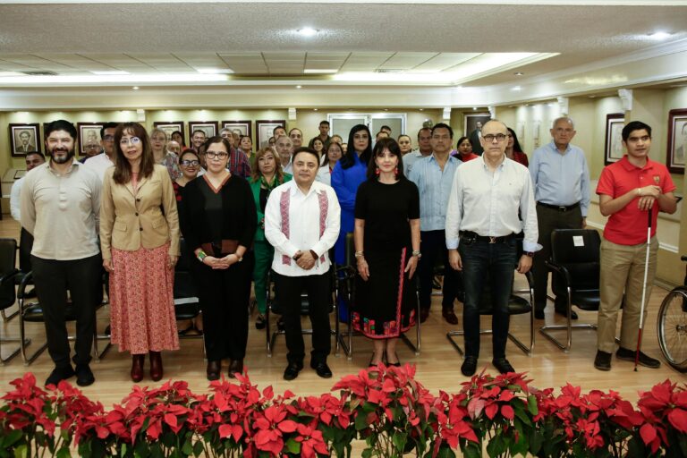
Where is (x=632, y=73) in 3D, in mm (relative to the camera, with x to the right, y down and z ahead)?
(3568, -1914, 6895)

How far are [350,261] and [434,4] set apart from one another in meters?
2.11

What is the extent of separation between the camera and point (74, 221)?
366 centimetres

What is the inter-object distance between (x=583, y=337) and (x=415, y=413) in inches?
127

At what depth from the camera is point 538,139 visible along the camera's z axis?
1095 centimetres

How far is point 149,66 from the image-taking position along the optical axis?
376 inches

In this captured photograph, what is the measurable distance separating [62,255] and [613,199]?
12.3 ft

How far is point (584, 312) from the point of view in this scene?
543 cm

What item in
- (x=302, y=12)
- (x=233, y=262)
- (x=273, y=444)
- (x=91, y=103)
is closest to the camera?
(x=273, y=444)

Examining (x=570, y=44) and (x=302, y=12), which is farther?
(x=570, y=44)

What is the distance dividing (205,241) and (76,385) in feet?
4.45

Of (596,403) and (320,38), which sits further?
(320,38)

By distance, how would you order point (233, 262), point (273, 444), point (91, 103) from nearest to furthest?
point (273, 444), point (233, 262), point (91, 103)

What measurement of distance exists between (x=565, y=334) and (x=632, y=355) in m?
0.71

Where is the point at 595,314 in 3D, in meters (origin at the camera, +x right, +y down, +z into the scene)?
(2.43, 0.82, 5.39)

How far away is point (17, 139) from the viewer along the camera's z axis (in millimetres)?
13258

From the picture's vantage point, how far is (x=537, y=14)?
4.68 m

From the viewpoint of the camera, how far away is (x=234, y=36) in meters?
5.61

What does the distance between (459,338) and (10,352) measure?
366 centimetres

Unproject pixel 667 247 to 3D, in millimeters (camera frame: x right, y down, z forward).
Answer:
(3815, 216, 6578)

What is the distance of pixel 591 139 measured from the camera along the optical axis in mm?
9344

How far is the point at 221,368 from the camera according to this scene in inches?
160
